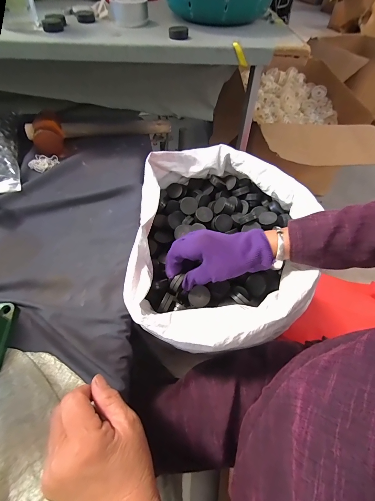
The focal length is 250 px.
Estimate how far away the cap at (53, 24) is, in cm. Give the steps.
Endpoints: (41, 23), (66, 23)
Real span ≈ 4.3 cm
Span in the image = 66 - 41 = 25 px
Distance from the camera = focal length × real span / span in the image = 250 × 4.3 / 25 = 43.0 cm
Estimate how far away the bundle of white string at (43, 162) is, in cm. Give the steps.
Endpoints: (28, 162), (59, 163)
Real span ≈ 6.0 cm
Span in the image = √((59 - 28)² + (163 - 162)²) = 31 px
Distance from the camera = focal length × real span / span in the image = 250 × 6.0 / 31 = 48.4 cm
